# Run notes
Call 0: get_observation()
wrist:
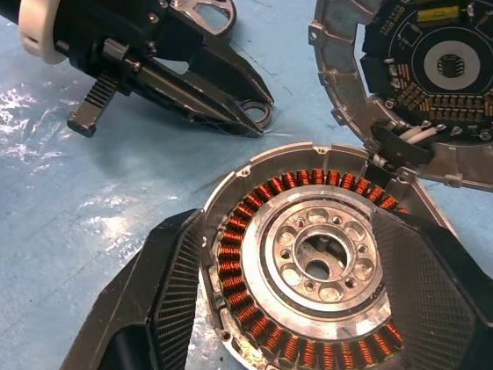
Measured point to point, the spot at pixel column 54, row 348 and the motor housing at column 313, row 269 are 0.108 m apart.
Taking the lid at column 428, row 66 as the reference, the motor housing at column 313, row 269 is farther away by 0.028 m.
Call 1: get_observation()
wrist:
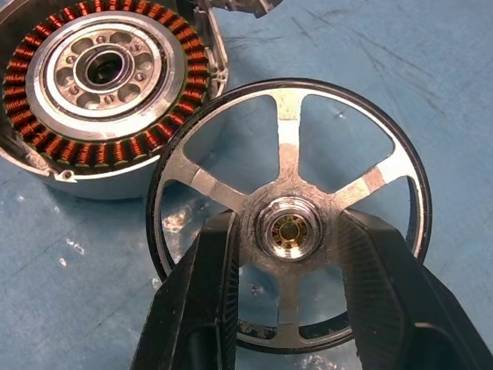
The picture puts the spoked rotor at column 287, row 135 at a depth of 0.097 m.
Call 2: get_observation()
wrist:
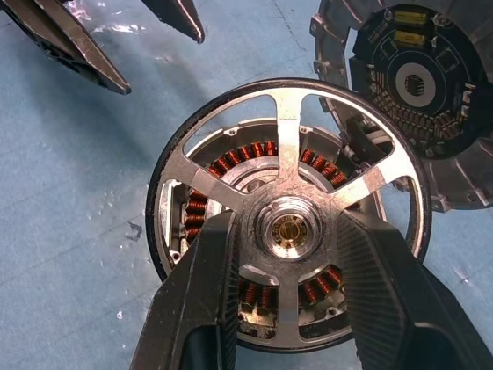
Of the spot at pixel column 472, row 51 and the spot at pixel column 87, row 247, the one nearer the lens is the spot at pixel column 472, row 51.
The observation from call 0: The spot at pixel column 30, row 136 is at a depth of 0.198 m.
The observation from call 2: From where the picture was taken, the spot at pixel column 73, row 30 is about 0.141 m away.
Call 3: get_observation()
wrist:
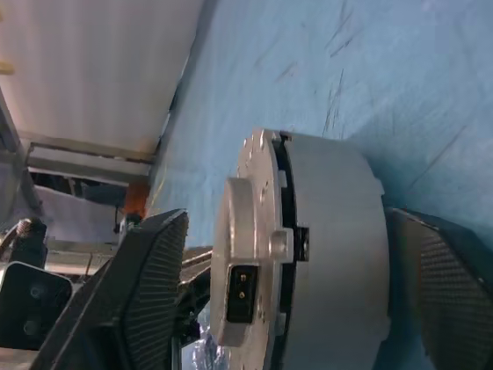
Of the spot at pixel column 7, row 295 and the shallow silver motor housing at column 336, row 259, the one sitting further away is the spot at pixel column 7, row 295.
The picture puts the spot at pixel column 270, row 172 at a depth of 0.105 m.
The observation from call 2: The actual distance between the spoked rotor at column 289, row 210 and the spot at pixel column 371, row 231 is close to 0.024 m.
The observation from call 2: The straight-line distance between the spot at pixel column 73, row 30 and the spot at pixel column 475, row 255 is 0.215 m.
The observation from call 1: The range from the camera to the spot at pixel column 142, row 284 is 0.137 m.
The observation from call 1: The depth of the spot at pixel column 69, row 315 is 0.133 m.
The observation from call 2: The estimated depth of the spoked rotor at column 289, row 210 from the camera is 0.095 m.
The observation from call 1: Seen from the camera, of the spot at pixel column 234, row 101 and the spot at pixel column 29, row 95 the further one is the spot at pixel column 29, row 95.
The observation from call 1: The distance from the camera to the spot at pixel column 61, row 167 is 0.127 m.
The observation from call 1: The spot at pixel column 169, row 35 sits 0.143 m from the camera.
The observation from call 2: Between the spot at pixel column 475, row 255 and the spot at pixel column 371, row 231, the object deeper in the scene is the spot at pixel column 475, row 255.
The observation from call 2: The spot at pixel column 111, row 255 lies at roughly 0.169 m from the camera.
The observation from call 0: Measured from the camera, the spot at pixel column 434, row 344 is 0.070 m away.
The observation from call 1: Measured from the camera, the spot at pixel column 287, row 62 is 0.174 m away.
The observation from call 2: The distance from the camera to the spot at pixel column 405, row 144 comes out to 0.104 m.
